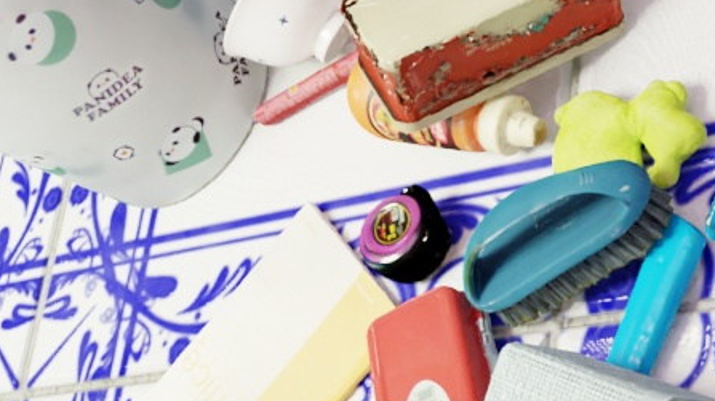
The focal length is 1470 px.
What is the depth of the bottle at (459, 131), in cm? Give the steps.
Edges: (346, 97), (548, 135)
Actual size across the view ≈ 13.7 cm
Apparent size = sqrt((548 - 346)^2 + (135 - 97)^2) = 206 px
Distance = focal length * actual size / apparent size = 1470 * 13.7 / 206 = 97.8 cm
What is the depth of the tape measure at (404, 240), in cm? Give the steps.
Edges: (363, 262), (443, 218)
Actual size across the view ≈ 6.0 cm
Apparent size = sqrt((443 - 363)^2 + (262 - 218)^2) = 91 px
Distance = focal length * actual size / apparent size = 1470 * 6.0 / 91 = 96.9 cm
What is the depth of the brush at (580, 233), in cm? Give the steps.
Edges: (466, 296), (650, 177)
Actual size across the view ≈ 13.0 cm
Apparent size = sqrt((650 - 466)^2 + (296 - 177)^2) = 219 px
Distance = focal length * actual size / apparent size = 1470 * 13.0 / 219 = 87.3 cm
